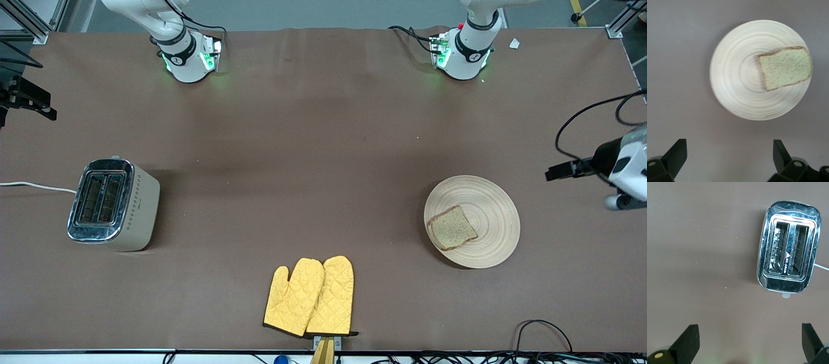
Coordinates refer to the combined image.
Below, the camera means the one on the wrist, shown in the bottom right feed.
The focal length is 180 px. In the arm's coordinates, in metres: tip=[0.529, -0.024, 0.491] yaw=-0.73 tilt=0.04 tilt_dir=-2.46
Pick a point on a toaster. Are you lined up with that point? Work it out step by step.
Toaster: pixel (789, 251)
Where the gripper would land: (757, 267)
Gap right in the picture: about 0.084 m
Gap up in the picture: about 0.042 m
Picture right, in the arm's axes = (cos(yaw), sin(yaw)) = (cos(-0.73), sin(-0.73)) = (0.745, -0.667)
Picture up, in the arm's axes = (-sin(yaw), cos(yaw)) = (0.667, 0.745)
Move = gap right * picture right + gap up * picture up = 0.084 * (0.745, -0.667) + 0.042 * (0.667, 0.745) = (0.091, -0.025) m
New position = tip + move = (0.529, -0.024) + (0.091, -0.025) = (0.620, -0.049) m
Distance to move = sqrt(0.091^2 + (-0.025)^2) = 0.094 m
Lined up (within 0.02 m)? 0.094 >= 0.02, so no
